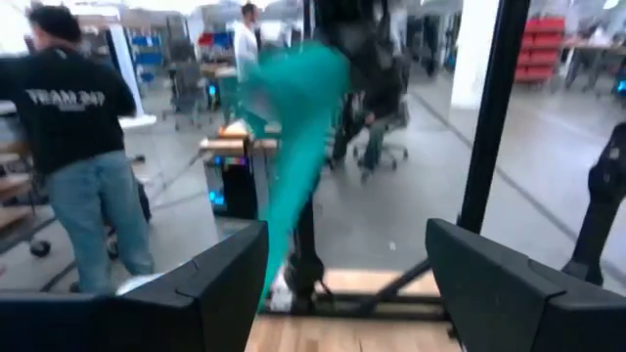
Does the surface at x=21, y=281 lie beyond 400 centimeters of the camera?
no
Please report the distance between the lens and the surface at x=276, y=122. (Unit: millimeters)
approx. 190 millimeters
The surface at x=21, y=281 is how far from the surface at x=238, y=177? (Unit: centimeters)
approx. 153 centimeters
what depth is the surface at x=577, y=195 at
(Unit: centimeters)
approx. 287 centimeters
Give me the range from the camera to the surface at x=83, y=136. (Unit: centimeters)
approx. 145 centimeters
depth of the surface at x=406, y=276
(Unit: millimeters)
approx. 725 millimeters
